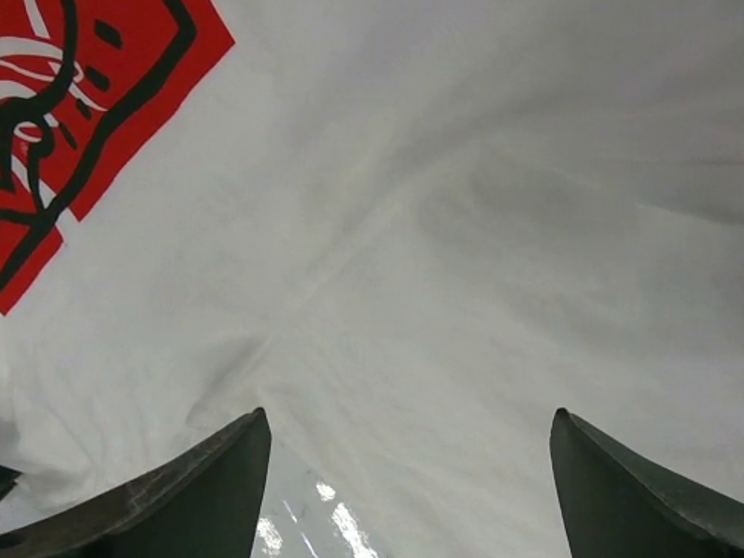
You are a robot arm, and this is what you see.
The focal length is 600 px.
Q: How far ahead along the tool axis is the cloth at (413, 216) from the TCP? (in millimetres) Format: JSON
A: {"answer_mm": 76}
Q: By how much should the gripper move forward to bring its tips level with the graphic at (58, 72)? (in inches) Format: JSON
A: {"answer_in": 6.0}
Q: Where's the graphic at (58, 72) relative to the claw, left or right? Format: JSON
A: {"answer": "left"}
